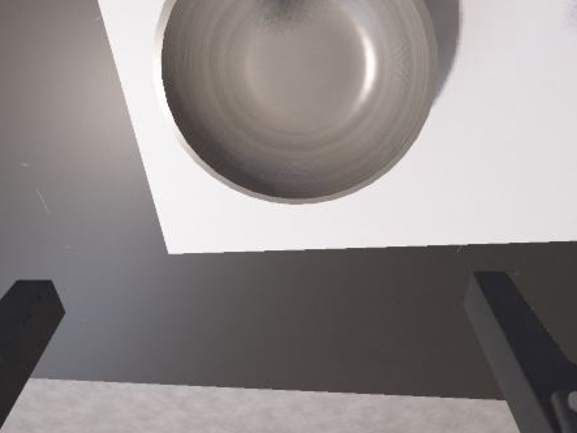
Q1. What's nearer the camera in this picture, the bowl at (295, 61) or the surface at (446, 424)?
A1. The bowl at (295, 61)

Q2. What's nearer the camera in this picture, the surface at (184, 368) or the surface at (7, 5)?
A2. The surface at (7, 5)

Q3. What's nearer the camera in this picture, the surface at (271, 82) or the surface at (164, 404)?
A3. The surface at (271, 82)

Q4. What's nearer the camera in this picture, the surface at (151, 399) or the surface at (397, 376)?
A4. The surface at (397, 376)

Q5. need distance the bowl at (295, 61) to the surface at (446, 424)
Answer in centimetres.
A5. 177.9 centimetres

Q6. The surface at (7, 5) from the surface at (151, 399), distance? Answer in centimetres.
A6. 162.9 centimetres

